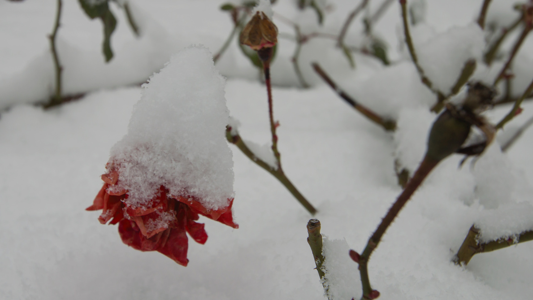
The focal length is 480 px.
Please estimate the real-world length of the woody stem near (270, 112), taking its longest visible dimension.
A) 146 millimetres
B) 38 millimetres
C) 60 millimetres
D) 94 millimetres
C
